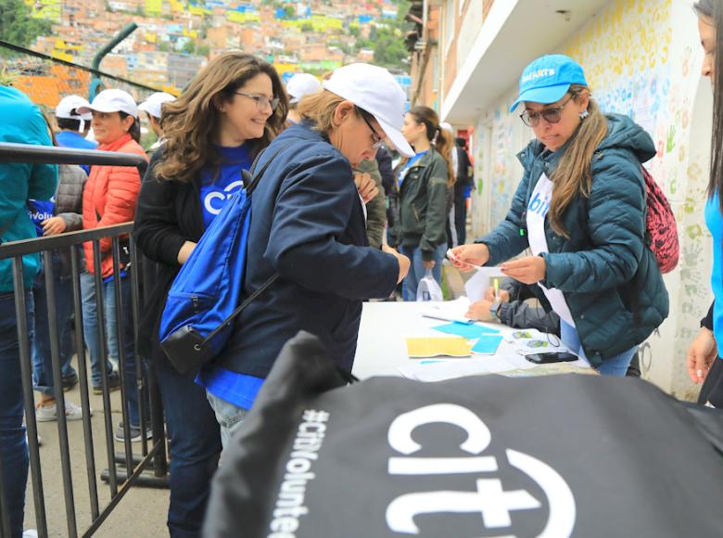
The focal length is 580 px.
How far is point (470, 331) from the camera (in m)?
2.66
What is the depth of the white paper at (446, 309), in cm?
302.3
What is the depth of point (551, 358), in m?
2.16
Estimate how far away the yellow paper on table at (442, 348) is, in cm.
237.7
